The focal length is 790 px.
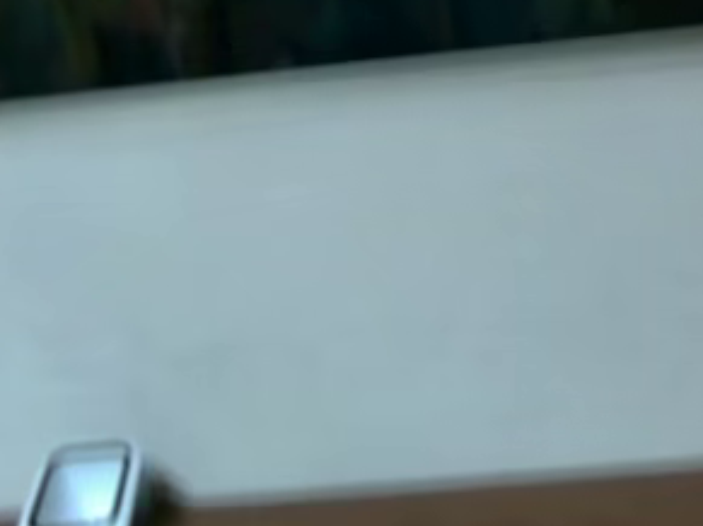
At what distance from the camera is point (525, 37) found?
73.4cm

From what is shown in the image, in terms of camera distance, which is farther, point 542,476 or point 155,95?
point 542,476

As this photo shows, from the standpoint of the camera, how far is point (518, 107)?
62.1cm

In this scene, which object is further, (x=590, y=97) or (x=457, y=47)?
(x=457, y=47)

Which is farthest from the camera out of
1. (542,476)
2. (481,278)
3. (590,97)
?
(542,476)

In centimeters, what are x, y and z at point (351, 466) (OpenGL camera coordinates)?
(0.0, -18.2, -72.2)

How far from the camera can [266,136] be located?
63.6 centimetres

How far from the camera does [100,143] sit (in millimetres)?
644

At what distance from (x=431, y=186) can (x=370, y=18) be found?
0.20 m

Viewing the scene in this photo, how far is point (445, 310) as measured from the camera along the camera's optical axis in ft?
2.21

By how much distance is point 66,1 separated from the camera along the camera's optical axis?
72.9 cm

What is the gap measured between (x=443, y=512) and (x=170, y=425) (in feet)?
0.83

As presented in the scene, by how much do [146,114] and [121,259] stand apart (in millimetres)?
127

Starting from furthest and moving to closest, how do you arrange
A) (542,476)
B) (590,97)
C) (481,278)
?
1. (542,476)
2. (481,278)
3. (590,97)

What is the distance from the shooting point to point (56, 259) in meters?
0.68

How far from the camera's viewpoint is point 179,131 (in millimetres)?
639

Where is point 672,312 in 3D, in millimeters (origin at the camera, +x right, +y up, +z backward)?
(270, -41, -666)

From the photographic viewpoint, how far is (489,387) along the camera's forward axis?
2.274 feet

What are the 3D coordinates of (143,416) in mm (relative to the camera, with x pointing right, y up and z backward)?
(-187, -137, -716)

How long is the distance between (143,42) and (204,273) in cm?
24.3

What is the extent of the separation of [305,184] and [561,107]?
0.707 ft

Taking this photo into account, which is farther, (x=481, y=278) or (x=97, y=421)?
(x=97, y=421)

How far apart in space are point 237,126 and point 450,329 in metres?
0.25
